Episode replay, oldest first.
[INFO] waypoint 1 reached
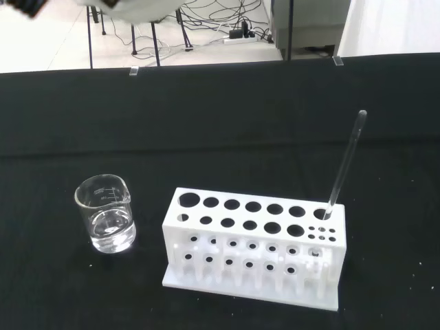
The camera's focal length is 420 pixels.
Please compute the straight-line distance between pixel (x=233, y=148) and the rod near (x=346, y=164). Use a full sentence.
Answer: The rod near (x=346, y=164) lies at a distance from pixel (x=233, y=148) of about 33.5 cm.
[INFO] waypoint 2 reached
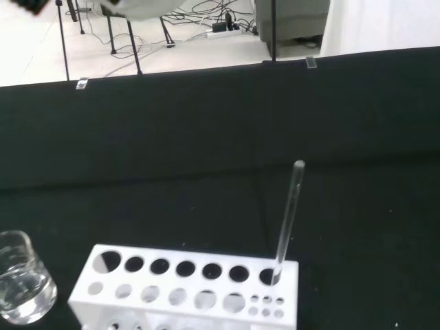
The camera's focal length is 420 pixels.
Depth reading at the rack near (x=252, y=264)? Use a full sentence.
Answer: The distance from the camera to the rack near (x=252, y=264) is 44.3 cm.
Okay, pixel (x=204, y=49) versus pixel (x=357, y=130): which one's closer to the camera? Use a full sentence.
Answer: Looking at pixel (x=204, y=49) and pixel (x=357, y=130), the camera sits closer to pixel (x=357, y=130).
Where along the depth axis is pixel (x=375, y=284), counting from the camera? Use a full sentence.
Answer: The estimated depth of pixel (x=375, y=284) from the camera is 51.5 cm.
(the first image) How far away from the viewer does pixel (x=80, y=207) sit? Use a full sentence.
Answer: Looking through the camera, pixel (x=80, y=207) is about 55.7 cm away.
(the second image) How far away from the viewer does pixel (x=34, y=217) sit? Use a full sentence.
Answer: Pixel (x=34, y=217) sits 63.6 cm from the camera.
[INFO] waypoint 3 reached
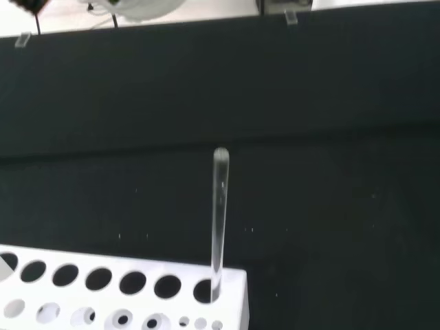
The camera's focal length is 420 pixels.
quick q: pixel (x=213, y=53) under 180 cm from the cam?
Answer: yes
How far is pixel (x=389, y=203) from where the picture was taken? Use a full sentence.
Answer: The scene depth at pixel (x=389, y=203) is 48.1 cm.
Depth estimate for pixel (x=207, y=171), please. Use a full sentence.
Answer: Pixel (x=207, y=171) has a depth from the camera of 53.1 cm.
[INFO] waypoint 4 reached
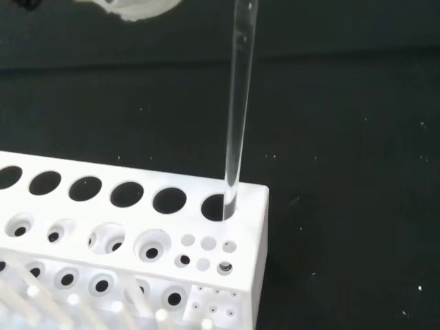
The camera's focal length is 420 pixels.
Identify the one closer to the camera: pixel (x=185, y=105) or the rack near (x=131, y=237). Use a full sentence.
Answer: In this photo, of pixel (x=185, y=105) and the rack near (x=131, y=237), the one closer to the camera is the rack near (x=131, y=237).
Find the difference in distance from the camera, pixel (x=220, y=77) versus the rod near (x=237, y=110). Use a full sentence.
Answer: In this image, pixel (x=220, y=77) is behind the rod near (x=237, y=110) by roughly 28.9 cm.
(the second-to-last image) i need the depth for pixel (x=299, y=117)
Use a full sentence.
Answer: As far as I can tell, pixel (x=299, y=117) is 59.1 cm from the camera.
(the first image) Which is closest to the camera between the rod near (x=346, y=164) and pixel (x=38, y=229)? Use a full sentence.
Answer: In the comparison between the rod near (x=346, y=164) and pixel (x=38, y=229), the closer to the camera is the rod near (x=346, y=164).
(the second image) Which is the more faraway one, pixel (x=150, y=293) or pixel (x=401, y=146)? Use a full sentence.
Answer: Out of pixel (x=150, y=293) and pixel (x=401, y=146), the one further from the camera is pixel (x=401, y=146).
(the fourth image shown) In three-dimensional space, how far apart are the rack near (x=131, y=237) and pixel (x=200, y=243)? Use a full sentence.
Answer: The Euclidean distance from the rack near (x=131, y=237) to pixel (x=200, y=243) measures 4.0 cm.
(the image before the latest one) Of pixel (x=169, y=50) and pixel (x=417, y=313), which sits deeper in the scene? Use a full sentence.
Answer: Seen from the camera, of pixel (x=169, y=50) and pixel (x=417, y=313) the further one is pixel (x=169, y=50).
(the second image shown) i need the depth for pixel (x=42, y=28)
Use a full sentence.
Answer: The camera sees pixel (x=42, y=28) at a depth of 291.7 cm.
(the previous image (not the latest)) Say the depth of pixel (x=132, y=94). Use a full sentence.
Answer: The distance between the camera and pixel (x=132, y=94) comes out to 64.9 cm.
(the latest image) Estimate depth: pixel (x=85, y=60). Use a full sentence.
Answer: Pixel (x=85, y=60) has a depth from the camera of 50.3 cm.
